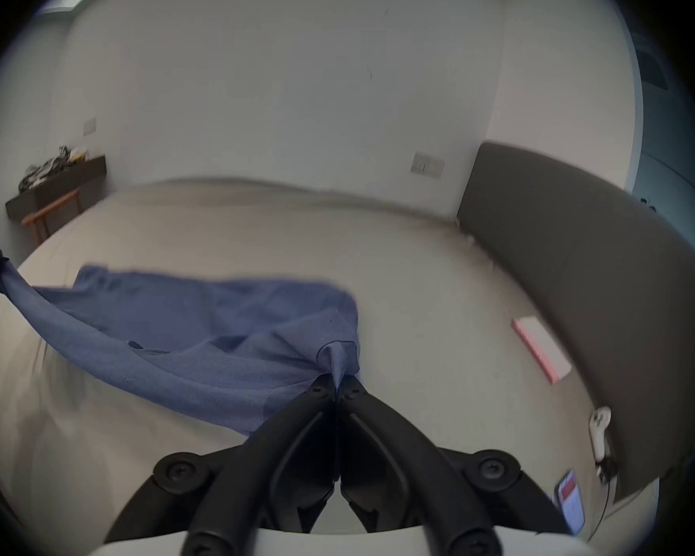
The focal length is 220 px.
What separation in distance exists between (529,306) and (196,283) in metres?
0.942

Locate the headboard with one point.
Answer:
[571,275]

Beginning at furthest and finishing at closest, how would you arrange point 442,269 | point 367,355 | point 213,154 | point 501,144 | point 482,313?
point 213,154, point 501,144, point 442,269, point 482,313, point 367,355

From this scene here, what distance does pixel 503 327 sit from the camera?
1.599 ft

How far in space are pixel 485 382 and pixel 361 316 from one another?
0.273 meters

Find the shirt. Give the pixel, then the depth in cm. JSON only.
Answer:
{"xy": [201, 324], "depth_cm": 28.4}

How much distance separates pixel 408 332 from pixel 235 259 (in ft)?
1.370

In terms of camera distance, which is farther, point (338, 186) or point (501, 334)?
point (338, 186)

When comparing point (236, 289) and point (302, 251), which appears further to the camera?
point (302, 251)

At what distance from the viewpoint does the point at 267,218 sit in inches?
28.11

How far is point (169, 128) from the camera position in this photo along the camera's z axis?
2.557 feet

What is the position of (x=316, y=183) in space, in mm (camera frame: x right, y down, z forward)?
(-156, -485, 1088)

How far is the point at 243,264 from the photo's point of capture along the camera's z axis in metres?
0.483

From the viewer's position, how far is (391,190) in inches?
44.59

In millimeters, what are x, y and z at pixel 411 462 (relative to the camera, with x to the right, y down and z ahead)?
(20, 53, 50)

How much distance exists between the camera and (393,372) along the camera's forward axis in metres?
0.336

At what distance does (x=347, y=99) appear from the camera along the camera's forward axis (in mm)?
843

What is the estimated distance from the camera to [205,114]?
2.584 feet

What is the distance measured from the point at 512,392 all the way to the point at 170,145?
1686 mm
